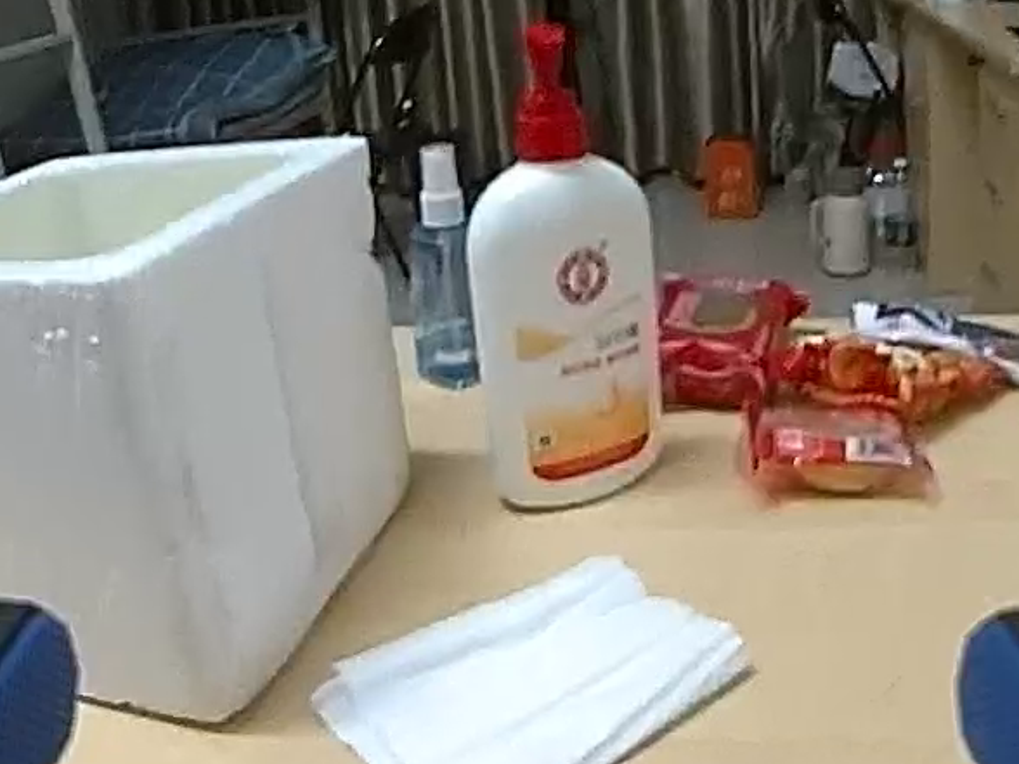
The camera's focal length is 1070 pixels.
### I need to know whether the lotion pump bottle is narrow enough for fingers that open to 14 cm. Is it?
Yep

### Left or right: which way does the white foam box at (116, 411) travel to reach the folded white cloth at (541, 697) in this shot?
right

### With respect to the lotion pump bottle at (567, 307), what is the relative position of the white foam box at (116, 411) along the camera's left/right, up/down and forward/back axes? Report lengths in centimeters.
13.3 left, then 2.9 down, then 13.1 back

